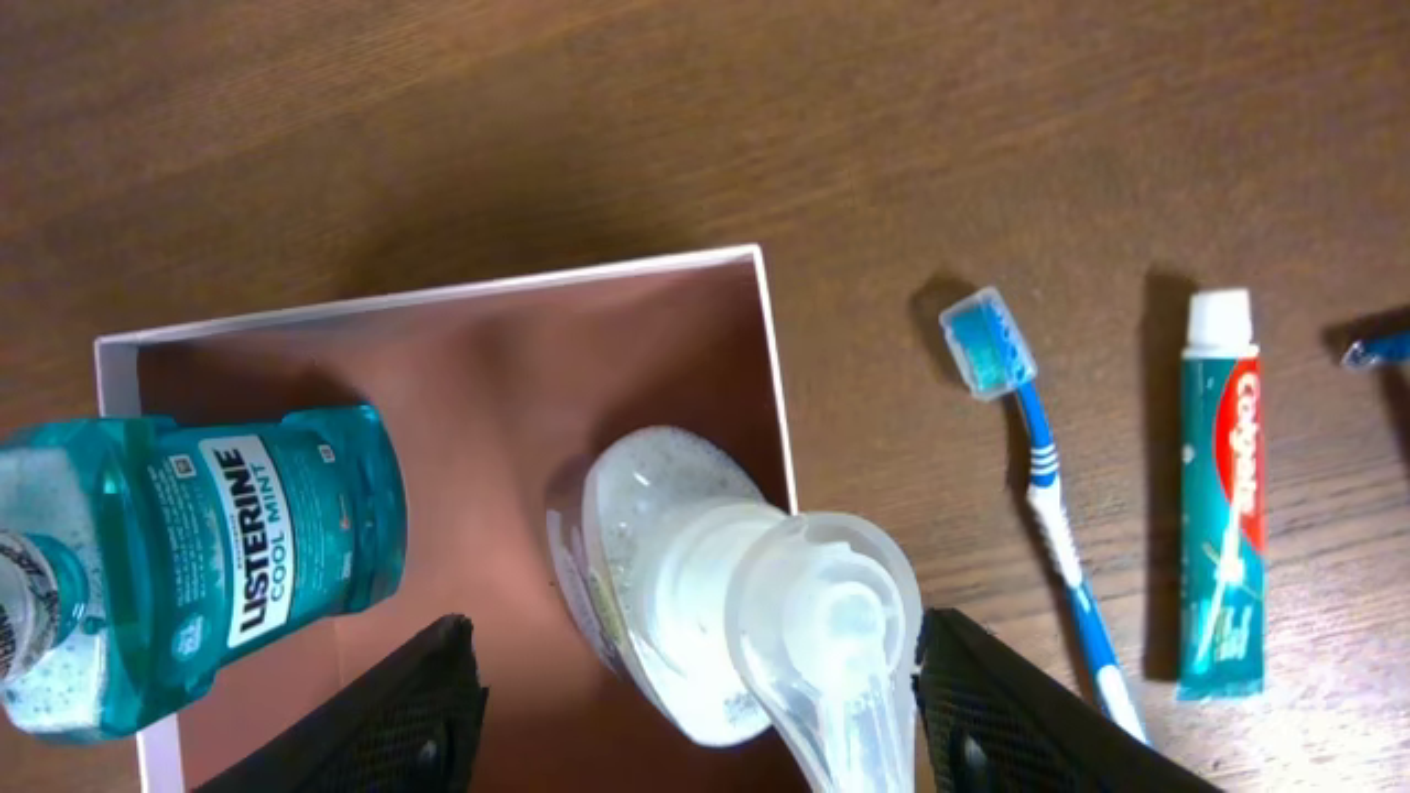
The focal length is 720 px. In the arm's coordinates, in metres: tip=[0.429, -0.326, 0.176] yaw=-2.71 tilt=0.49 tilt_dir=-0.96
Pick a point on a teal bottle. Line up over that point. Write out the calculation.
Teal bottle: pixel (192, 538)
Going straight down, the gripper lands at: (747, 496)
Gap right in the picture: about -0.134 m
Gap up in the picture: about -0.001 m
Picture right, in the arm's axes = (cos(yaw), sin(yaw)) = (cos(-2.71), sin(-2.71)) = (-0.908, -0.418)
Picture up, in the arm's axes = (-sin(yaw), cos(yaw)) = (0.418, -0.908)
Move = gap right * picture right + gap up * picture up = -0.134 * (-0.908, -0.418) + (-0.001) * (0.418, -0.908) = (0.121, 0.057) m
New position = tip + move = (0.429, -0.326) + (0.121, 0.057) = (0.550, -0.269) m
Length of the move = sqrt(0.121^2 + 0.057^2) = 0.134 m
Lined up already (within 0.02 m)? 0.134 >= 0.02, so no
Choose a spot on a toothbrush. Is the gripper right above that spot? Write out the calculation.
Toothbrush: pixel (985, 342)
Going straight down, the gripper lands at: (747, 496)
Gap right in the picture: about 0.085 m
Gap up in the picture: about 0.058 m
Picture right, in the arm's axes = (cos(yaw), sin(yaw)) = (cos(-2.71), sin(-2.71)) = (-0.908, -0.418)
Picture up, in the arm's axes = (-sin(yaw), cos(yaw)) = (0.418, -0.908)
Move = gap right * picture right + gap up * picture up = 0.085 * (-0.908, -0.418) + 0.058 * (0.418, -0.908) = (-0.053, -0.088) m
New position = tip + move = (0.429, -0.326) + (-0.053, -0.088) = (0.376, -0.414) m
Length of the move = sqrt((-0.053)^2 + (-0.088)^2) = 0.103 m
Lined up (within 0.02 m)? 0.103 >= 0.02, so no
